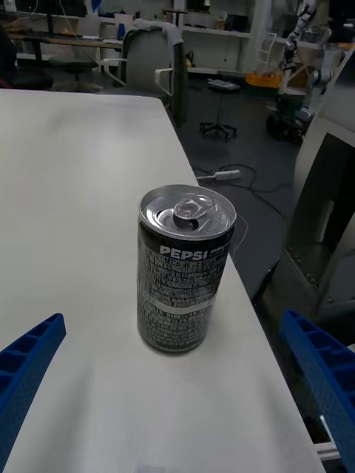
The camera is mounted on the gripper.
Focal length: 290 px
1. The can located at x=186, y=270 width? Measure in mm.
49 mm
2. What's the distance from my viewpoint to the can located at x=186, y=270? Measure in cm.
14.8 cm
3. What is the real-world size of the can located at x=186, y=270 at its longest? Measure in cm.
11.1 cm
